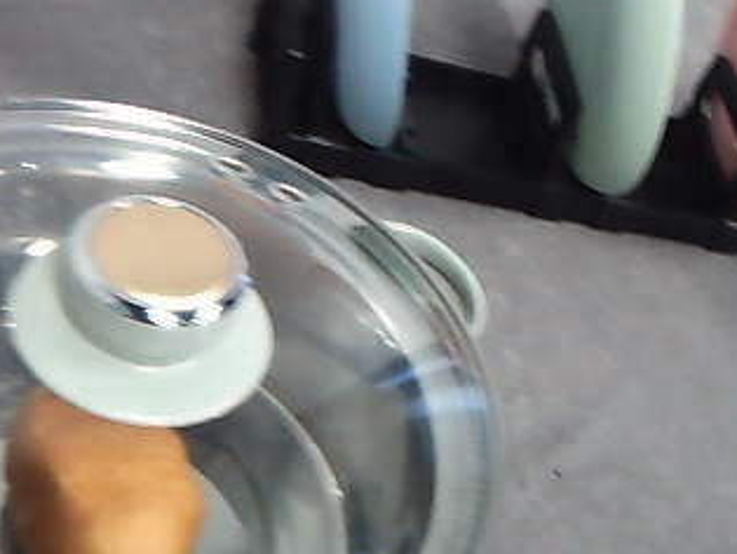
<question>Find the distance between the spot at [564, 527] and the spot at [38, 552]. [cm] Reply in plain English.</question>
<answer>approx 27.0 cm</answer>
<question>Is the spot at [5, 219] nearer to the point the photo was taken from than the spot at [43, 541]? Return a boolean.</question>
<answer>false</answer>
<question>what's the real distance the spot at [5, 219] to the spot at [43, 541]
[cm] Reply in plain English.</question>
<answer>Just about 12.2 cm.</answer>
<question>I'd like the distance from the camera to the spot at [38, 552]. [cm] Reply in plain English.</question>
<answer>34.7 cm.</answer>
